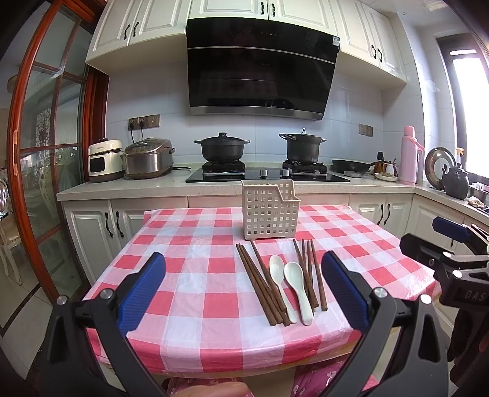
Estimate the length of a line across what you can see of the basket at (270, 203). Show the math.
Real size ≈ 14.5 cm
Edge pixels: (242, 210), (298, 208)
Apparent size = √((298 - 242)² + (210 - 208)²) = 56 px
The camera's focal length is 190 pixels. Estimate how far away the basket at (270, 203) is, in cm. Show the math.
Depth = focal length · real size / apparent size = 190 · 14.5 / 56 = 49.2 cm
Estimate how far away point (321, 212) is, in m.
0.704
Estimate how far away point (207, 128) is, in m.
1.208
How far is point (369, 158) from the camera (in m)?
1.376
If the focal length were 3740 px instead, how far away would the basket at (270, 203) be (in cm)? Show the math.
Depth = focal length · real size / apparent size = 3740 · 14.5 / 56 = 968.4 cm
